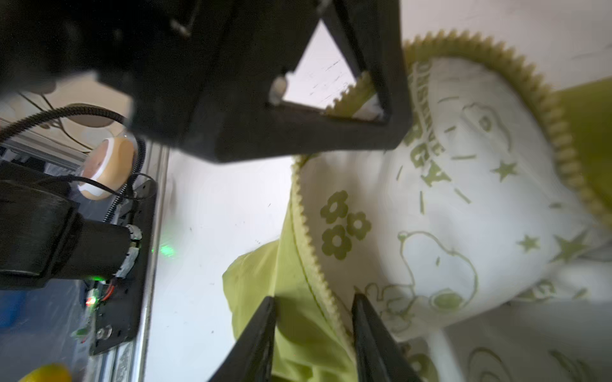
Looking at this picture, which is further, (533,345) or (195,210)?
(195,210)

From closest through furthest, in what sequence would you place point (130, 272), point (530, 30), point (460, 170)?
1. point (460, 170)
2. point (530, 30)
3. point (130, 272)

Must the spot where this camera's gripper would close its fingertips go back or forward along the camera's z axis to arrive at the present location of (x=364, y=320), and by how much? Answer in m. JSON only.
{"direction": "back", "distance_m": 0.023}

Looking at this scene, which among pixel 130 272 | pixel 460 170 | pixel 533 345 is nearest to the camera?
pixel 460 170

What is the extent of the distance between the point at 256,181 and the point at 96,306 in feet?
0.81

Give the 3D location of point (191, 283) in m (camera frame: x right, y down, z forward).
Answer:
(-0.130, 0.098, 0.228)

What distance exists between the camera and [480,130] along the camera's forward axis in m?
0.08

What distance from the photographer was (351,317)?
0.267 ft

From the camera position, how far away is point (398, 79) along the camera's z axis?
73mm

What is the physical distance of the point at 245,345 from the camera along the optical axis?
0.07m

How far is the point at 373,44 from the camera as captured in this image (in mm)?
66

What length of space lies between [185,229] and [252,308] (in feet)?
0.58

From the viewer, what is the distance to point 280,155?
0.06 m

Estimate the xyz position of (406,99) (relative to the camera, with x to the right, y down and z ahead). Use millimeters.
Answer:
(34, -30, 79)

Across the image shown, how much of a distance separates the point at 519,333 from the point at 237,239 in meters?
0.22

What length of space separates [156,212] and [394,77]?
34.4cm

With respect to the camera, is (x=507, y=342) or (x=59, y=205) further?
(x=59, y=205)

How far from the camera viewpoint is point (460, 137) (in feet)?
0.28

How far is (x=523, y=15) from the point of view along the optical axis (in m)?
0.17

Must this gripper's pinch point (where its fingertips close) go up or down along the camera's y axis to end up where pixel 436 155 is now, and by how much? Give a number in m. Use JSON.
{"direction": "up", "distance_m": 0.062}

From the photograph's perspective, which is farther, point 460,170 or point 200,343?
point 200,343

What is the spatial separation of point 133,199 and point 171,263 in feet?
0.42

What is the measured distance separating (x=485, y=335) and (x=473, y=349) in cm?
1.0

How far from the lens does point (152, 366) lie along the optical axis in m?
0.21

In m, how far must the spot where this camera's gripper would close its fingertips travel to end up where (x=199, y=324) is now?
0.17

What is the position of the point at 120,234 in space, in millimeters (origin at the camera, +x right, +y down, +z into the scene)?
(-237, 55, 262)

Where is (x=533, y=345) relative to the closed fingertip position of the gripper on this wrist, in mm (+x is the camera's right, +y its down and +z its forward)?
(112, 26, 14)
